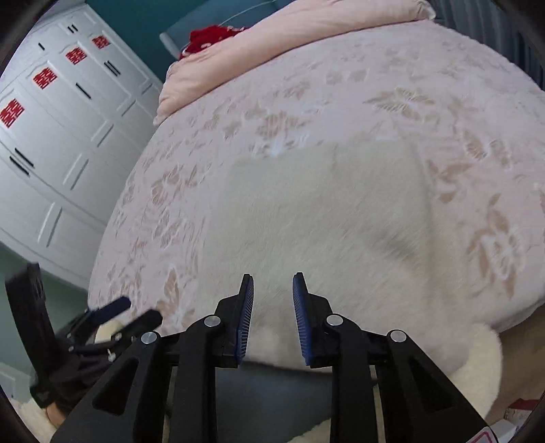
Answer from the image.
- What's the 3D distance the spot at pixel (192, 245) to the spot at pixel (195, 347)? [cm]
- 30.0 centimetres.
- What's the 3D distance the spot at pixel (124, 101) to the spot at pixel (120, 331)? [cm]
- 200.2 centimetres.
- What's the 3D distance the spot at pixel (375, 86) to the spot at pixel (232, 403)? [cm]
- 62.6 centimetres.
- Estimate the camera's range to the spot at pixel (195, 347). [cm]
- 6.1 centimetres.
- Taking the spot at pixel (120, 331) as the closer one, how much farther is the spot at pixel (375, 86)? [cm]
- 22.1 centimetres.
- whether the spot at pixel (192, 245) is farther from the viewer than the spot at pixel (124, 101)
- No.
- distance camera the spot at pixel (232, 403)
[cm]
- 20.8 centimetres.
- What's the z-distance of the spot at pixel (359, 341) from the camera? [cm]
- 6.3 centimetres.
